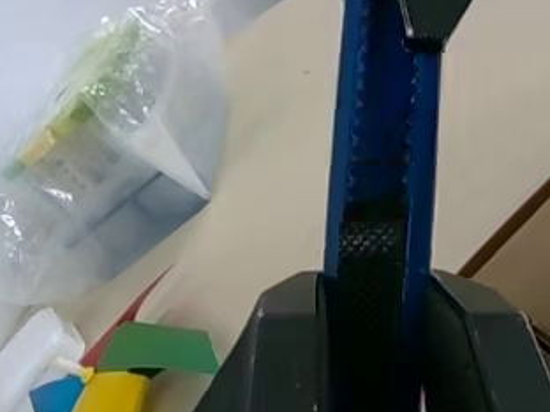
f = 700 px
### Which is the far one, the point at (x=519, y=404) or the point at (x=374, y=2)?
the point at (x=374, y=2)

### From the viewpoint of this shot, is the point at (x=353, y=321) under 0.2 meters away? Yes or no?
yes

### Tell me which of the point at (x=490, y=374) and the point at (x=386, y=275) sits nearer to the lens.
the point at (x=490, y=374)

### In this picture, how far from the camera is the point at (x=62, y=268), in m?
0.690 meters

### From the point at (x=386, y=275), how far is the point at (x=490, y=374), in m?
0.024 meters

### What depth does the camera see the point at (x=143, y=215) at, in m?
0.604 meters

